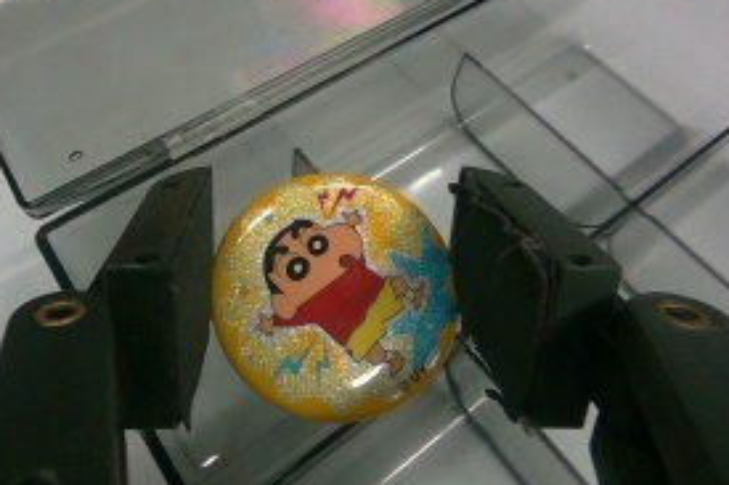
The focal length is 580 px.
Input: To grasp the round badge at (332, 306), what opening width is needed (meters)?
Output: ~0.037 m.
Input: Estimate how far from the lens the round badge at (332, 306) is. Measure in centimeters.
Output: ~8.8 cm.
